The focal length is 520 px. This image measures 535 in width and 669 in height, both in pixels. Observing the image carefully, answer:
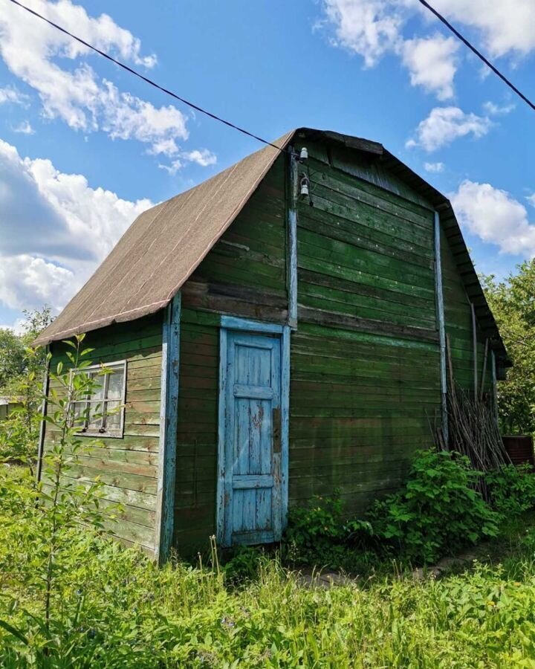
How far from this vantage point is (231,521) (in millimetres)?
6301

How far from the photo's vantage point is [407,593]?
4840mm

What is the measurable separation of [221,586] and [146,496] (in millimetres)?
1654

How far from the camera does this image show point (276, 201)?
745 cm

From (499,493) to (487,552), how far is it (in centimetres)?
265

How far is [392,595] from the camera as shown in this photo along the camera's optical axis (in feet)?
15.5

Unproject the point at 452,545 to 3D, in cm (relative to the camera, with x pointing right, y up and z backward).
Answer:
(254, -291, -718)

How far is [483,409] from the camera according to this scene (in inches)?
414

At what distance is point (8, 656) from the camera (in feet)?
9.84

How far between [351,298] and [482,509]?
3658mm

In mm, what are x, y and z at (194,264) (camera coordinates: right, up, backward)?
(-852, 809, -6074)

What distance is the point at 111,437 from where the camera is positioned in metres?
6.94

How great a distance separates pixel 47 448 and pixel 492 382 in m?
9.00

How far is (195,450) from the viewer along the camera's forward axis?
6078 mm

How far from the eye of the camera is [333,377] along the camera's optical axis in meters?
7.85

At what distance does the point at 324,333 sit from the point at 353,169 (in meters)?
2.95

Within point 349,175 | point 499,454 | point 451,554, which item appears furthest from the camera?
point 499,454

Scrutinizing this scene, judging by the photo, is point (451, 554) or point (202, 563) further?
point (451, 554)

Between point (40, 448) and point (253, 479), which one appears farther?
point (40, 448)

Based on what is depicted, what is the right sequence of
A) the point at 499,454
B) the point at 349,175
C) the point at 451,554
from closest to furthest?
the point at 451,554 → the point at 349,175 → the point at 499,454

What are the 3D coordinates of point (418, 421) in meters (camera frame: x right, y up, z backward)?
(2.67, -1.53, -9.20)

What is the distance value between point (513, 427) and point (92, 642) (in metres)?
18.5

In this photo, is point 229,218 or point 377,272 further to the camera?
point 377,272
